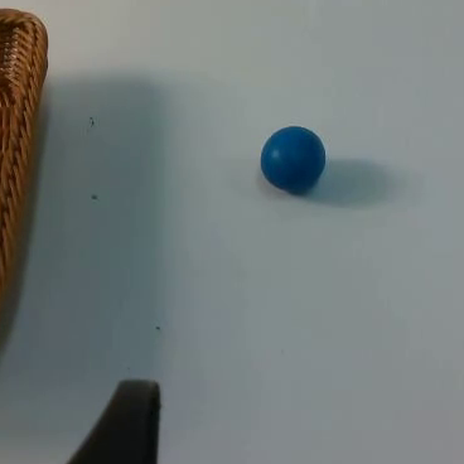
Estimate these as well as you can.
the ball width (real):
4.2 centimeters
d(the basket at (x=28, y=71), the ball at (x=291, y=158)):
18.2 centimeters
